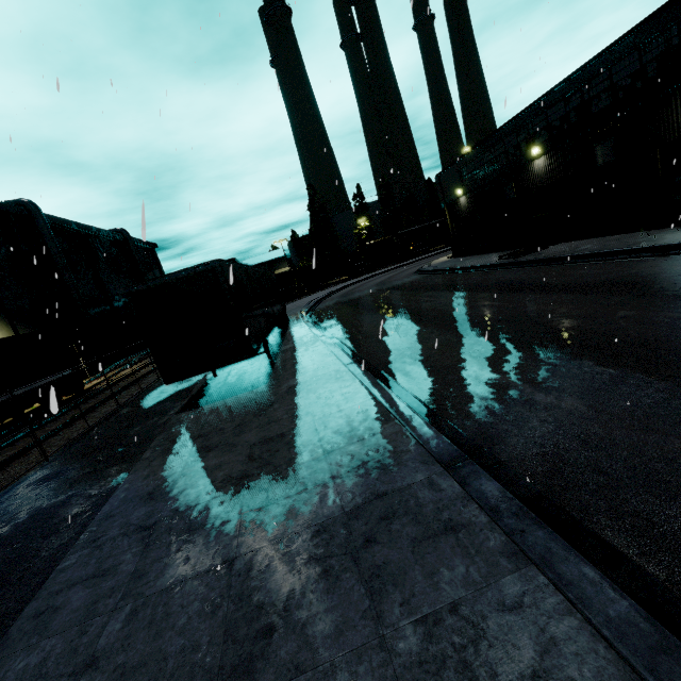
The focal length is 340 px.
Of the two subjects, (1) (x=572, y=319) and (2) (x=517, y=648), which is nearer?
(2) (x=517, y=648)

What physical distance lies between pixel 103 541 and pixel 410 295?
1815 cm

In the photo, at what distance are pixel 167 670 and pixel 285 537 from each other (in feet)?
4.43

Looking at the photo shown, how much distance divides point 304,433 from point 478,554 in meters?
3.66

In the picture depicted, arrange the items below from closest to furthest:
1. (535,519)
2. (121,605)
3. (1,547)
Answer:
(535,519)
(121,605)
(1,547)

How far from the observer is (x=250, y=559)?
11.7 feet

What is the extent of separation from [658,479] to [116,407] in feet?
51.7

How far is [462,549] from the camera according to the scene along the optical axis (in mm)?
2920

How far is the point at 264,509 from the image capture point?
4.29 meters

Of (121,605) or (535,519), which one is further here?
(121,605)

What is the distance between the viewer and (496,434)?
15.6 ft

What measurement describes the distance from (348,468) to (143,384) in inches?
626

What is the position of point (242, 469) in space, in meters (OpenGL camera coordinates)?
(-1.58, -2.07, -5.45)

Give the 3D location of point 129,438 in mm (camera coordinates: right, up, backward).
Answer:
(-6407, -2985, -10328)

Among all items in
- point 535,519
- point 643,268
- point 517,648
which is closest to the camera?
point 517,648

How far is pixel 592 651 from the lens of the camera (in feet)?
6.63

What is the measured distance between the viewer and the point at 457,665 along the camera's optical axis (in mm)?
2154

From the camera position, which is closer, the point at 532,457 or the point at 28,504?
the point at 532,457

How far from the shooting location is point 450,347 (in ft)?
29.3

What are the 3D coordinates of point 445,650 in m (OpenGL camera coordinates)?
(0.69, -2.05, -2.25)

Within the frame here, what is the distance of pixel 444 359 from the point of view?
27.1 feet

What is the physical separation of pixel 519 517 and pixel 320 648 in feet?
6.36

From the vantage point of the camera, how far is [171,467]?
250 inches
